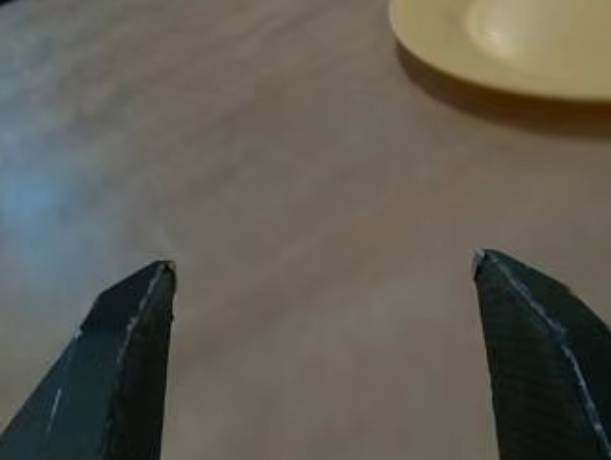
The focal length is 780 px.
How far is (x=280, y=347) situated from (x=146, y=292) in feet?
0.486

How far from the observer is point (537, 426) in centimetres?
8.9

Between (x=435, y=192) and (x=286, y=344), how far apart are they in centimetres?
8.5

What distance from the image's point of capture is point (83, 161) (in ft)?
1.160

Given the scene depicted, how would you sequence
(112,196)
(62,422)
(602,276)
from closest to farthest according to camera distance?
(62,422) < (602,276) < (112,196)

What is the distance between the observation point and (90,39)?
466mm

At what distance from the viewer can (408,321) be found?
0.795 ft

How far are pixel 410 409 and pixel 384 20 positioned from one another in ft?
0.826

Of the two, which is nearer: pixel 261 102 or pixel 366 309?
pixel 366 309

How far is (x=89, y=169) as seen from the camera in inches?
13.70

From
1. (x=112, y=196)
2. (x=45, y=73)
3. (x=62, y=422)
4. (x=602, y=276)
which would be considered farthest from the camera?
(x=45, y=73)

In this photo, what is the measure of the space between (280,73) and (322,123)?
0.059 metres

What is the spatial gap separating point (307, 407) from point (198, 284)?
0.069 m

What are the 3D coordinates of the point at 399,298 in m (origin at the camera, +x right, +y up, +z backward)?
(0.029, -0.021, -0.251)

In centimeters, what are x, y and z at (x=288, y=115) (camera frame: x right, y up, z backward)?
(-0.8, 5.1, -35.3)

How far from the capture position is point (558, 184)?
27.9 cm

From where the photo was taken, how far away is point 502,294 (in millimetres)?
103

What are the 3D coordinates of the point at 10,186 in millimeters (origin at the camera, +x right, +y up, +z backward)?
(-134, 19, -348)

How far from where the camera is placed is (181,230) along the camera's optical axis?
29.9 centimetres

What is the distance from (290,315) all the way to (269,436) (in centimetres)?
4.6

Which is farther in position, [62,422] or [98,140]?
[98,140]

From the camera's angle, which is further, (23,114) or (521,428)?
(23,114)

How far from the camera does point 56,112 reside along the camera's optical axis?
1.313 feet
